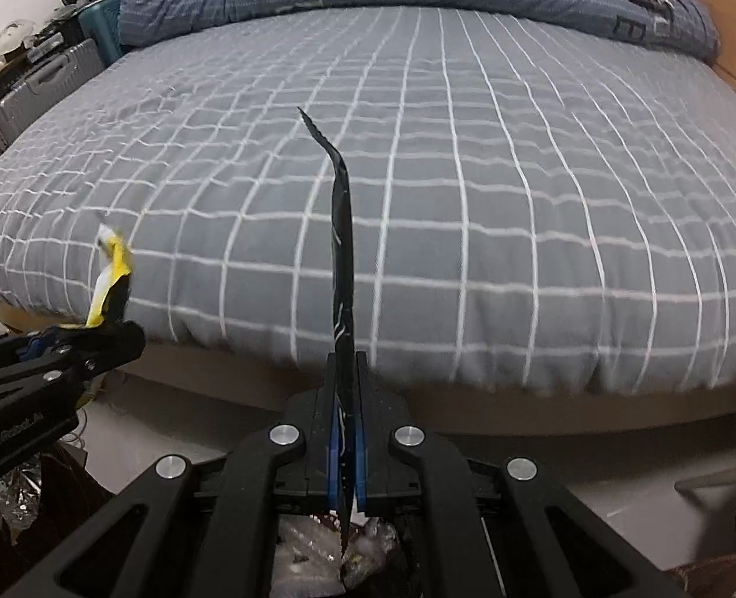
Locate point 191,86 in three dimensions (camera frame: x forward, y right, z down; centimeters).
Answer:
(42.8, -26.5, -32.1)

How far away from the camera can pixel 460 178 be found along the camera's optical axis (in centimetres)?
23.5

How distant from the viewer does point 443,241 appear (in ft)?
0.693

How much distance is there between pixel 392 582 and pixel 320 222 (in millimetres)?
408

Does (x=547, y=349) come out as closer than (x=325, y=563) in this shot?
Yes

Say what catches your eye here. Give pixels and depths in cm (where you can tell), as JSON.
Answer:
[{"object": "black wrapper", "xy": [342, 257], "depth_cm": 10.3}, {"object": "suitcase", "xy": [41, 87]}, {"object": "trash bin", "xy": [340, 556]}]

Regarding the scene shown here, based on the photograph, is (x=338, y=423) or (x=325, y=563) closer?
(x=338, y=423)

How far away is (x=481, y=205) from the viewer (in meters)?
0.221

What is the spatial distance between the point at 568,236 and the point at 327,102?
27.4 cm

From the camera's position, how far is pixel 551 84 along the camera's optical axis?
14.22 inches

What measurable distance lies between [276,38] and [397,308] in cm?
69.9

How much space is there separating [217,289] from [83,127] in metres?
0.514

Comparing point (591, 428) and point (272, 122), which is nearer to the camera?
point (272, 122)

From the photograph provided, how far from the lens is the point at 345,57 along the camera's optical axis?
17.31 inches

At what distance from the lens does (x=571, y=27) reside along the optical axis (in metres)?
0.649

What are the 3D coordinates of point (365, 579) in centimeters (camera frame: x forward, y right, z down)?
(39.8, 0.3, 39.9)

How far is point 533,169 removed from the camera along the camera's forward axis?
0.246 meters

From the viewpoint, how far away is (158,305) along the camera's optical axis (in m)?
0.228
